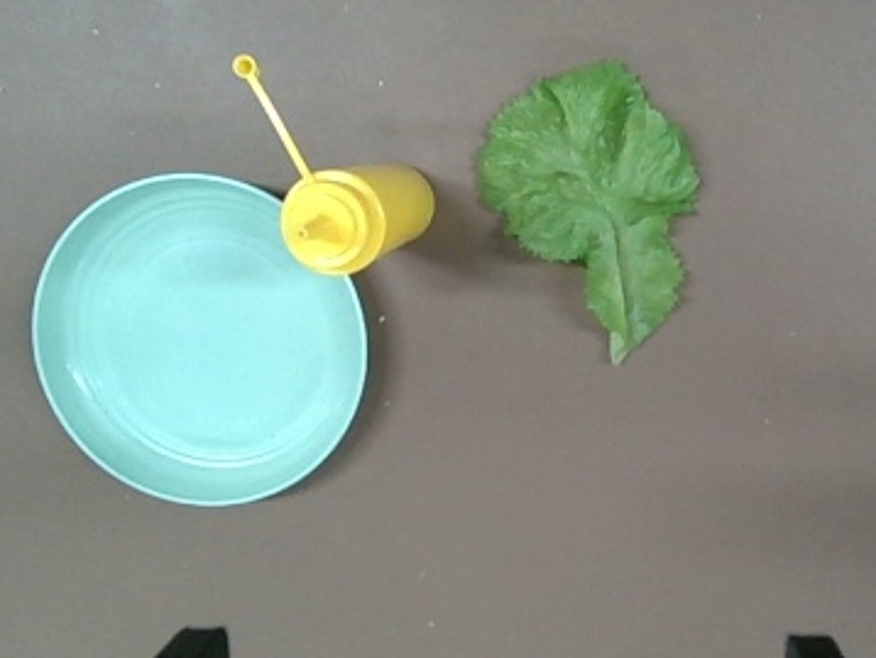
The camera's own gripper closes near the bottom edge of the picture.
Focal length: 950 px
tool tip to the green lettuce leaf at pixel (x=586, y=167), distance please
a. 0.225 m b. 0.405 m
b
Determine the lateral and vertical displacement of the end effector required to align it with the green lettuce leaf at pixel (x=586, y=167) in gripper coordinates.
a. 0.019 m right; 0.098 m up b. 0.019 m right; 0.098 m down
a
